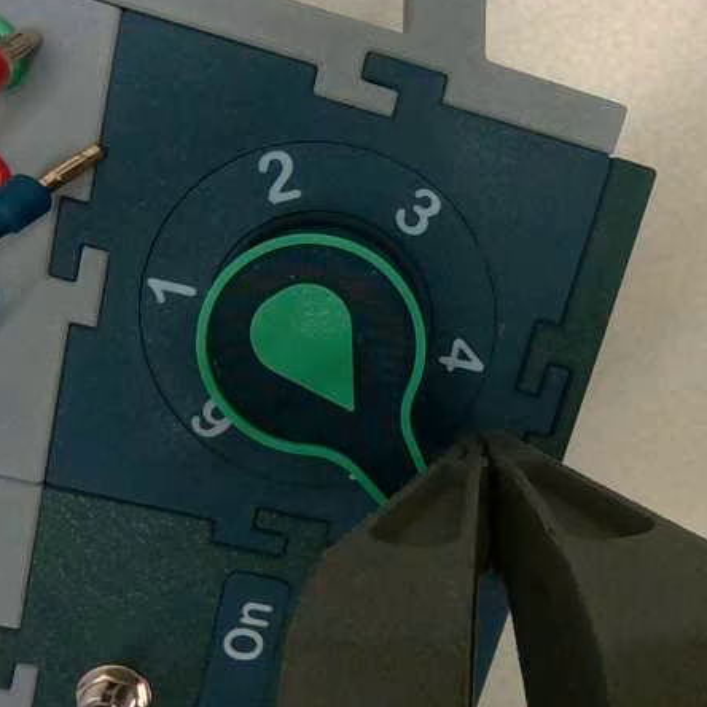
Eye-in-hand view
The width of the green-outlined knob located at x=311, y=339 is 42 millimetres.
